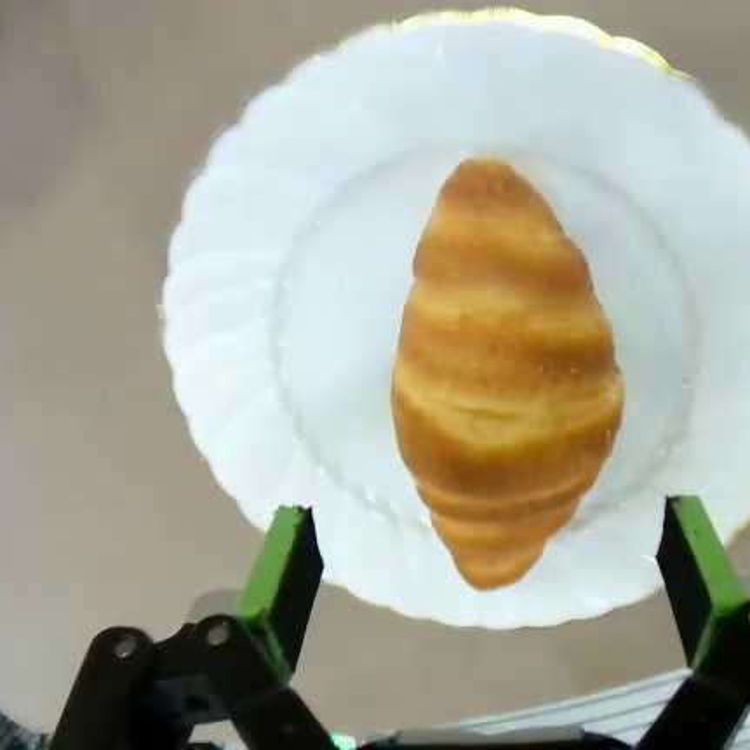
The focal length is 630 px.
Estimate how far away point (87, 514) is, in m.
0.27
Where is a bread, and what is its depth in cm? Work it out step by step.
Pixel: (507, 394)
Edge pixels: (392, 393), (613, 346)
Span in pixels = sqrt((613 - 392)^2 + (393 - 346)^2) = 226 px
Actual span: about 6.4 cm
Distance from the camera = focal length * actual span / span in pixels = 630 * 6.4 / 226 = 17.8 cm
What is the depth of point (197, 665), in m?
0.09
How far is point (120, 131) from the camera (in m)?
0.20
